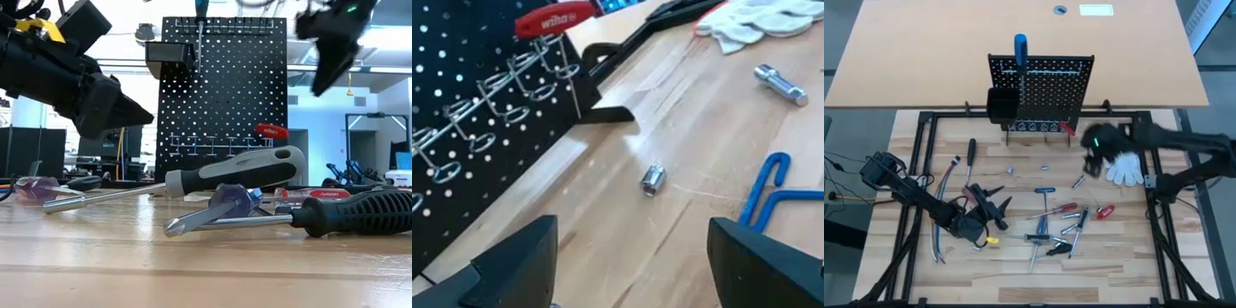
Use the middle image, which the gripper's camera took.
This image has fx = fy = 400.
Q: How far forward must the end effector still travel before its fingertips come level with the blue-handled hex key at (x=777, y=181)?
A. 144 millimetres
B. 93 millimetres
A: A
Q: Is the blue-handled hex key at (x=777, y=181) left or right of the robot hand?
A. left
B. right
A: B
